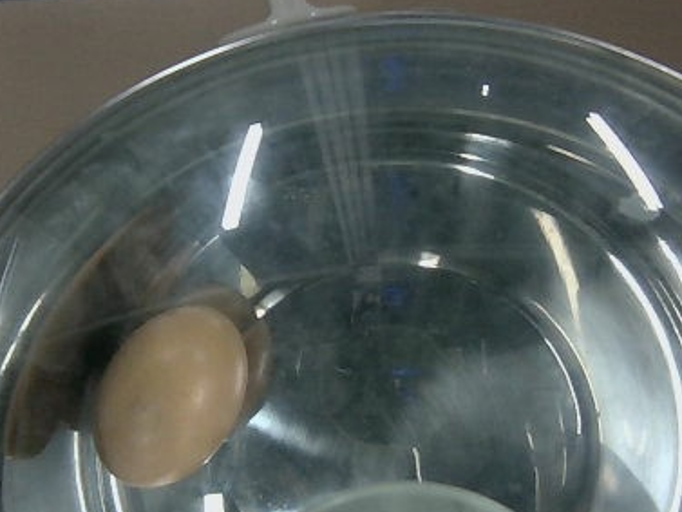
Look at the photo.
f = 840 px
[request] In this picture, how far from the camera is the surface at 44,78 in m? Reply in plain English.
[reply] I'd say 0.315 metres.
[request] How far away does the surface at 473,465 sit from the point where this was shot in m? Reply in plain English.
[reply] The depth is 0.276 metres.
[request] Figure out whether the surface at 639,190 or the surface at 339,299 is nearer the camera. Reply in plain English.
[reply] the surface at 639,190
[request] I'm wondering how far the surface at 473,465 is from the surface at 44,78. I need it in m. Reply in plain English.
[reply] It's about 0.210 metres.
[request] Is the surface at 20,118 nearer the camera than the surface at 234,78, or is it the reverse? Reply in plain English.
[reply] The surface at 234,78.
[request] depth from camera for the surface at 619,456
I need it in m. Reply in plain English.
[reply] The camera is 0.261 metres from the surface at 619,456.
